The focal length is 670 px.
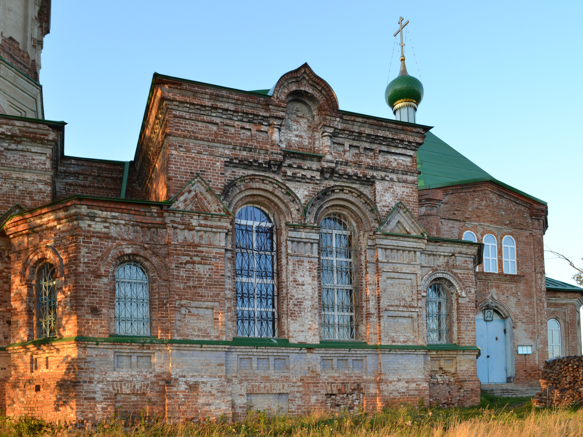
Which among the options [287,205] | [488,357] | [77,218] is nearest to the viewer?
[77,218]

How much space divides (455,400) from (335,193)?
548 cm

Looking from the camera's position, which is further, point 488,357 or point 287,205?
point 488,357

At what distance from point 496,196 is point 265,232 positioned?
30.2 feet

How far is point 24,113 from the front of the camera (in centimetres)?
1692

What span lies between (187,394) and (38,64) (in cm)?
1055

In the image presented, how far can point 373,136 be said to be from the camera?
15.3 m

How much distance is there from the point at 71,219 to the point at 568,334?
16.8m

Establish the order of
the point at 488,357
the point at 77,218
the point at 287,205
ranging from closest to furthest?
the point at 77,218, the point at 287,205, the point at 488,357

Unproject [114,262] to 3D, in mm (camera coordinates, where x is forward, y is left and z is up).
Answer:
(12273, 3251, -799)

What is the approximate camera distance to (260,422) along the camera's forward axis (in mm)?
12252

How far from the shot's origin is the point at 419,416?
13.4 metres

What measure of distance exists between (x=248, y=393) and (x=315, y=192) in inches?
177

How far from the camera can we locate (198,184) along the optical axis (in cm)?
1315

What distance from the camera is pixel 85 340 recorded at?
38.2 feet

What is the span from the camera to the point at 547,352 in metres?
20.4

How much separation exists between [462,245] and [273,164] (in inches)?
208

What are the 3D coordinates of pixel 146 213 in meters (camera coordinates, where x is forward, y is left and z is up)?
(12.61, 2.74, 0.10)

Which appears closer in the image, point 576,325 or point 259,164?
point 259,164

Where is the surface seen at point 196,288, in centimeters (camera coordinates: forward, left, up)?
(1267, 179, -133)

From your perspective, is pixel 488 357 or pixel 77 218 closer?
pixel 77 218

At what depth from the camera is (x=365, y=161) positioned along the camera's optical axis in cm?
1526

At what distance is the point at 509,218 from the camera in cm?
2047
